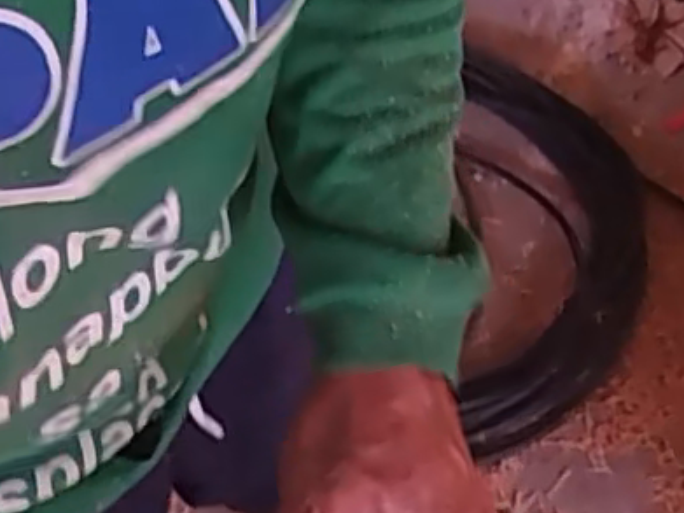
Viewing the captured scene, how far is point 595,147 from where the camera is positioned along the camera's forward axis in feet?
4.944

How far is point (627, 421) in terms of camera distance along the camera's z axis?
4.085ft

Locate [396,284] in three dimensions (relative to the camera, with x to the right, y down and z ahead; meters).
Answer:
(0.020, 0.009, 0.347)

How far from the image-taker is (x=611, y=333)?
132.2 cm

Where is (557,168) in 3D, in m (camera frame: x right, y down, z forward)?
(0.337, -0.138, 1.499)

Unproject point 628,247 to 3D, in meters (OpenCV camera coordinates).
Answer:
(0.413, -0.014, 1.382)

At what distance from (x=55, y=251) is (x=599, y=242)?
1.179m

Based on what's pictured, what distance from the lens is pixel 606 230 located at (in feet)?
4.620

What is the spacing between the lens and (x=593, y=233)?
4.617 ft

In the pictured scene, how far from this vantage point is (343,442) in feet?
1.085

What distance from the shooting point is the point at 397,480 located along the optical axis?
1.060ft

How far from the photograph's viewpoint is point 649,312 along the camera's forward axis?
132.7 cm

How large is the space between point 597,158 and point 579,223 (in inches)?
5.25

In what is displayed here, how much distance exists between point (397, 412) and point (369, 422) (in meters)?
0.012

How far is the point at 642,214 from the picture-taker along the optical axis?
4.601 feet
